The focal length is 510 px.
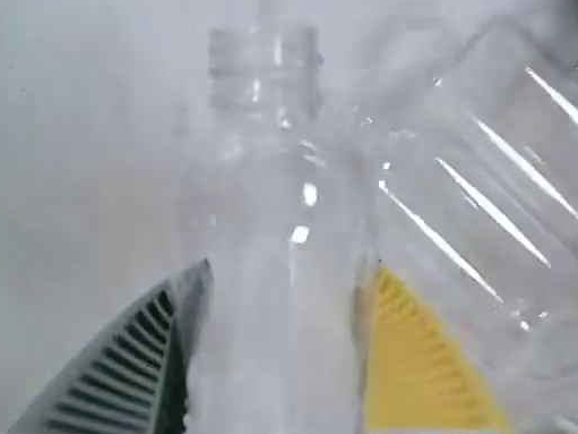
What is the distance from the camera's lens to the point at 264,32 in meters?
0.217

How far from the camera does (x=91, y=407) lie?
83 mm

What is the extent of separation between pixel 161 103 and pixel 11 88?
2.44 inches

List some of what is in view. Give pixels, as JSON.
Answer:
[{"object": "clear uncapped plastic bottle", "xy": [267, 150]}]

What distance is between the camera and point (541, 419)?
0.200 meters

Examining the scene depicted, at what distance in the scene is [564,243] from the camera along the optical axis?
21.1 centimetres

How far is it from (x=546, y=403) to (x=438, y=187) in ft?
0.296

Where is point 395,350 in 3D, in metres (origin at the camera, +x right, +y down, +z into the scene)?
(0.020, 0.026, 0.101)

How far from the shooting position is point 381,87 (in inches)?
8.55

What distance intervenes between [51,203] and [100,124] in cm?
3.7

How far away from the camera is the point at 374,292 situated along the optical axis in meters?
0.119

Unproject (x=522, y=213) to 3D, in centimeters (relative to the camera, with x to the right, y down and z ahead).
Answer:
(9.4, -0.2, 21.2)

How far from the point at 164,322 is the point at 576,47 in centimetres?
21.2

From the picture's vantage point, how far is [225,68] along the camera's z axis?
0.684 ft

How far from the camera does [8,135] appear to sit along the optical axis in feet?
0.665
